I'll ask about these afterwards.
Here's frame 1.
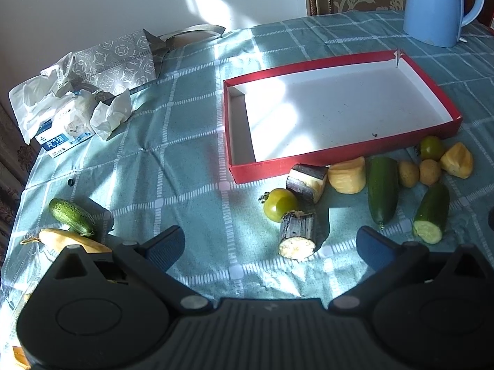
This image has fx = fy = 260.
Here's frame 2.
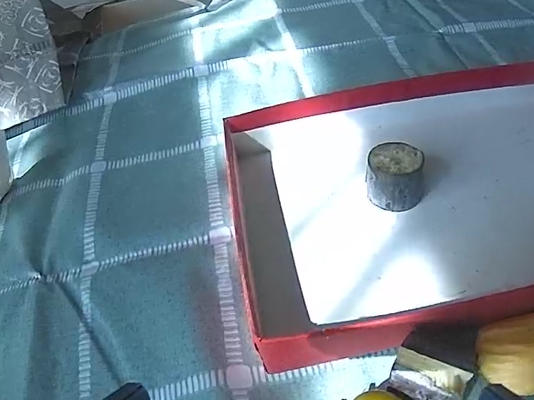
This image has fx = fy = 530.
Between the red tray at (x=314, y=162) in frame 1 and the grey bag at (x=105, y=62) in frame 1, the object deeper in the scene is the grey bag.
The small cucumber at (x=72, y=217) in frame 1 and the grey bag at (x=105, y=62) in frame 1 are 352mm apart.
